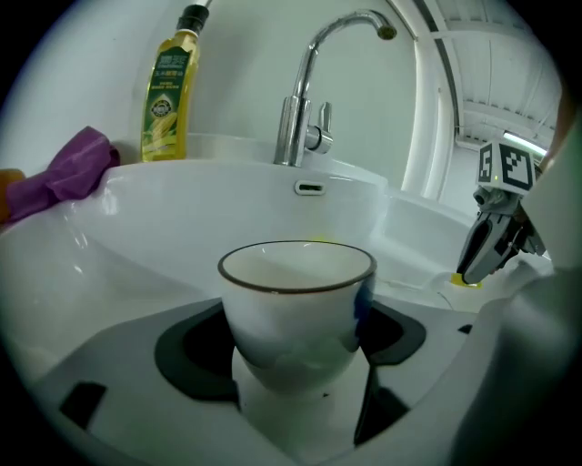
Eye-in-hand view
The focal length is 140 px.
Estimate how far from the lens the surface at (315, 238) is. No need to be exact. about 0.20m
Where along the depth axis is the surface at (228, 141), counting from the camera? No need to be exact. about 0.18m
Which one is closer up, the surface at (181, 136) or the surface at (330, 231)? the surface at (181, 136)
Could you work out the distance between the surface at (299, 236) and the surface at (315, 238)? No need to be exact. about 0.03m
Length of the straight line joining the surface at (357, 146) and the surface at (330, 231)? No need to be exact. about 0.54m
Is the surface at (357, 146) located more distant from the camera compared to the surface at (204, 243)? yes
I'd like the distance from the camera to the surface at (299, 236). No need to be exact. about 0.18m
